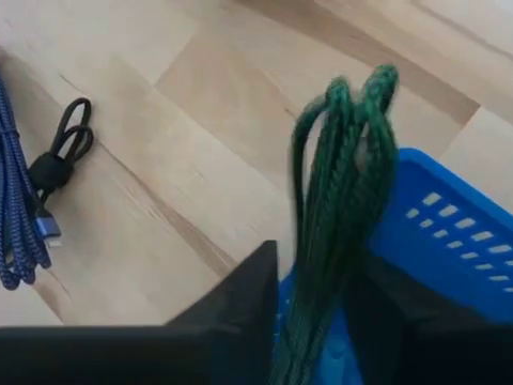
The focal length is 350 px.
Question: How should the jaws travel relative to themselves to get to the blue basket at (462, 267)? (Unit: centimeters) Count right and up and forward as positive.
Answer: 7.1, -2.8, 3.5

